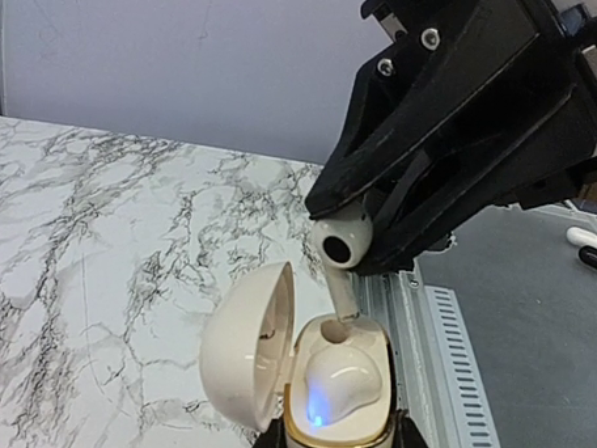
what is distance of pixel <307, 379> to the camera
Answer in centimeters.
About 8.2 cm.
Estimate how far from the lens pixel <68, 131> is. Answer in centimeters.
The camera is 69.6 cm from pixel <68, 131>.
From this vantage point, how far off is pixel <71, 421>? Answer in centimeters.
I'd say 28.4 cm.
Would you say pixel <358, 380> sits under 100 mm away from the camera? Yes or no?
yes
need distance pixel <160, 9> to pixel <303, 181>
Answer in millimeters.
About 381 mm.
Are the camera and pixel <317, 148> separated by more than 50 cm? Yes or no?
yes
